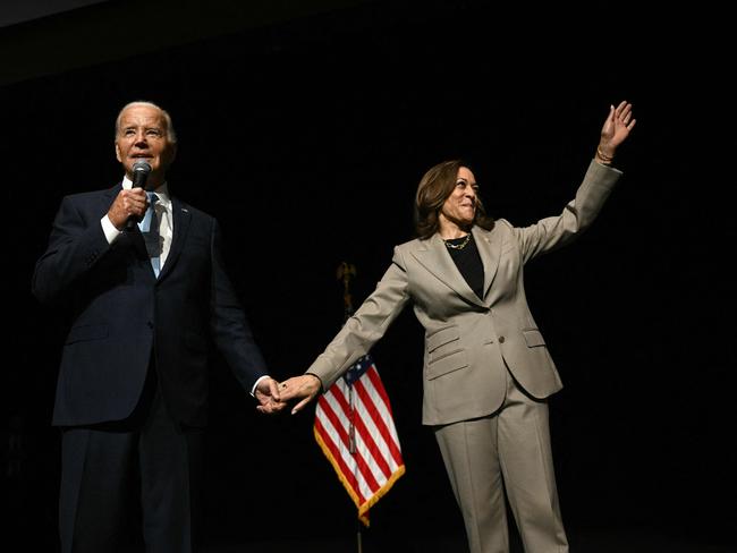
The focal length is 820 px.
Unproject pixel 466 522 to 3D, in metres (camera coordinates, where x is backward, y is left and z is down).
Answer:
(-2.30, -0.28, 0.69)

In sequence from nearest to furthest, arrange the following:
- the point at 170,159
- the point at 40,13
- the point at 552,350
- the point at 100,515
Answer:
the point at 100,515 < the point at 170,159 < the point at 40,13 < the point at 552,350

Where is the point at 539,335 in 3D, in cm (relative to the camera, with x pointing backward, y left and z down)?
(-235, -49, 17)

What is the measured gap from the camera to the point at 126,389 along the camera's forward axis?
1.89 meters

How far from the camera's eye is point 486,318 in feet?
7.68

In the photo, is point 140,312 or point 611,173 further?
point 611,173

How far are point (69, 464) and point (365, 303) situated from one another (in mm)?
1038

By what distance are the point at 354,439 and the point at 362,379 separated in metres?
0.32

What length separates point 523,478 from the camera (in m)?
2.24

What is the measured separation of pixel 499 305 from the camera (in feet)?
7.76

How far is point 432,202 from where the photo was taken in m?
2.56

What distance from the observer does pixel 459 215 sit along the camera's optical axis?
2.53 meters

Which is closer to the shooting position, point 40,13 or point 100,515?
point 100,515

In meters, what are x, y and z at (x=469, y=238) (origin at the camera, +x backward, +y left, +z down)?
(-2.52, -0.31, -0.12)

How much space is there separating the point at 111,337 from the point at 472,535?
1114 millimetres

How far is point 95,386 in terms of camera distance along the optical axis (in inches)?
74.8

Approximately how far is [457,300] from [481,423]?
0.36 metres

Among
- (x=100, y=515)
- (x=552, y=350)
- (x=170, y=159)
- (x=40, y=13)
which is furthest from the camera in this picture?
(x=552, y=350)

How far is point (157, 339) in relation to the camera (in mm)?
1957

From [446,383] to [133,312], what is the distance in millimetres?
902

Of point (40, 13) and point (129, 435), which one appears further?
point (40, 13)

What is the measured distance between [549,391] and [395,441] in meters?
2.06

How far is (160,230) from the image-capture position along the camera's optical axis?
83.4 inches
